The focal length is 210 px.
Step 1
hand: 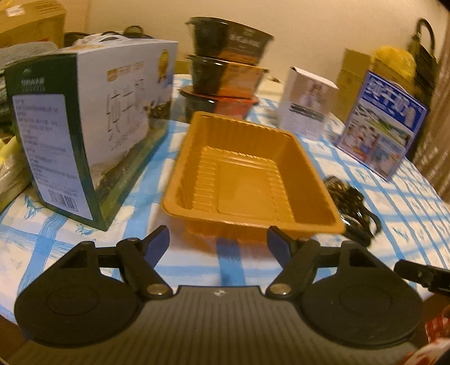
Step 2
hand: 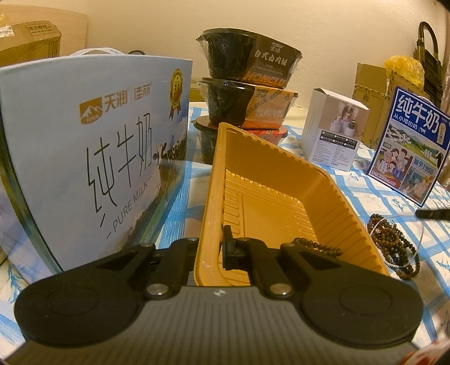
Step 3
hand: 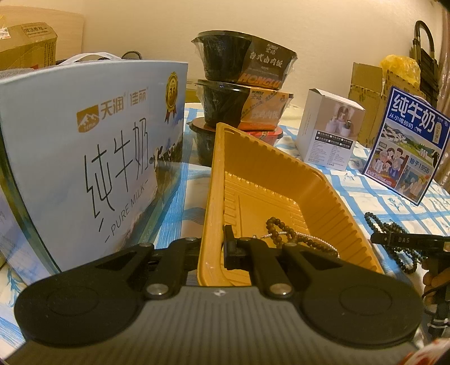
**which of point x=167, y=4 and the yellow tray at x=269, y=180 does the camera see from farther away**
That would be point x=167, y=4.

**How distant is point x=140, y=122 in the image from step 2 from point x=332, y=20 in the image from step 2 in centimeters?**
I'd say 146.8 cm.

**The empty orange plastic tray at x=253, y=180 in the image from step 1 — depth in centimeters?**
Its depth is about 37.1 cm.

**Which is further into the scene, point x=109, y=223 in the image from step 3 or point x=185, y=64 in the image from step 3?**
My answer is point x=185, y=64 in the image from step 3.

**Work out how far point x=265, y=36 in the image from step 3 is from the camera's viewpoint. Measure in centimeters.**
I'd estimate 101.0 cm.

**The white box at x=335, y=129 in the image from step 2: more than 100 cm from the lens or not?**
no

